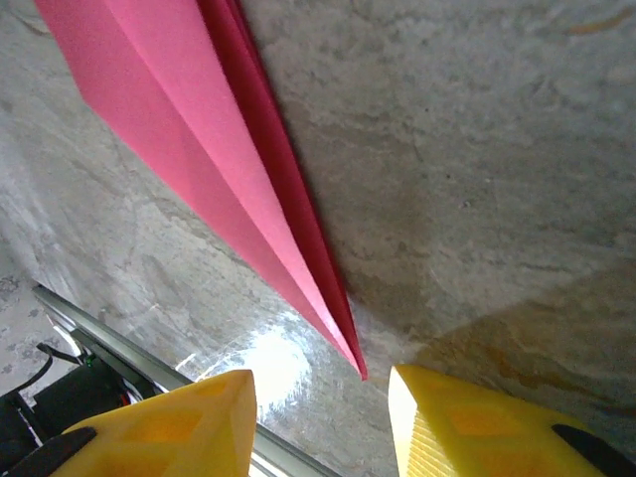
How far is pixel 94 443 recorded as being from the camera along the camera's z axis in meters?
0.061

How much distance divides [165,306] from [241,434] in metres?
0.125

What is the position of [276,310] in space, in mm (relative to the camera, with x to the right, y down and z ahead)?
(-13, 22, 119)

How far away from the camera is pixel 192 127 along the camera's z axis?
98 millimetres

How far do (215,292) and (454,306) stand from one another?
3.72 inches

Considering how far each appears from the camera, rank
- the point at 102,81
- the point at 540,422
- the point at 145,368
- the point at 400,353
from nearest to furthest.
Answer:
the point at 540,422 < the point at 400,353 < the point at 102,81 < the point at 145,368

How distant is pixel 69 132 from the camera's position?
16.4 centimetres

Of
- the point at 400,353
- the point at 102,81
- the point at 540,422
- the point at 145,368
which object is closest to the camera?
the point at 540,422

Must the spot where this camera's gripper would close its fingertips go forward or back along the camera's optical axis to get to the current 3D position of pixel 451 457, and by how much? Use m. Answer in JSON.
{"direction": "back", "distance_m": 0.038}

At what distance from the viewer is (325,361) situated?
0.114 meters

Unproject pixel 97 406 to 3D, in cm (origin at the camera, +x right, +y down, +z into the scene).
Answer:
(-20.8, 15.8, 36.1)

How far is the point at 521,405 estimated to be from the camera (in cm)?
7.0

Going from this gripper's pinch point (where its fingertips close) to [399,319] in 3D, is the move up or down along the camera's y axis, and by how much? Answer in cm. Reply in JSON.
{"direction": "up", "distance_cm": 1.8}

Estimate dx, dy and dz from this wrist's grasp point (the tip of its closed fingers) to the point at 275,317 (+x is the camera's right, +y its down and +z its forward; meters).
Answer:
(-0.015, -0.011, 0.028)

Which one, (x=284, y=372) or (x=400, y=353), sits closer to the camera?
(x=400, y=353)

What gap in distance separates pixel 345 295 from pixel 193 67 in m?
0.062

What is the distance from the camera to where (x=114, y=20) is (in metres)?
0.098

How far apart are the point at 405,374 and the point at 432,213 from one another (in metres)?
0.038

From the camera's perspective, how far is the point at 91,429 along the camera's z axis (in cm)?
6.5

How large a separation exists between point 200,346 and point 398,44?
16.4 cm

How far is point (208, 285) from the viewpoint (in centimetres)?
14.4

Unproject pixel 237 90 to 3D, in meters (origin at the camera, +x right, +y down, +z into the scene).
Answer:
(-0.017, -0.031, 0.080)

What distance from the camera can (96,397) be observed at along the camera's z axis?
0.361 metres

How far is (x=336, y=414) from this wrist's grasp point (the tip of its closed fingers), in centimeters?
4.0

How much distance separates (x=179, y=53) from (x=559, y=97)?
0.076 metres

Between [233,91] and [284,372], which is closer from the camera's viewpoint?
[233,91]

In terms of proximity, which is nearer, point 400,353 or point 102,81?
point 400,353
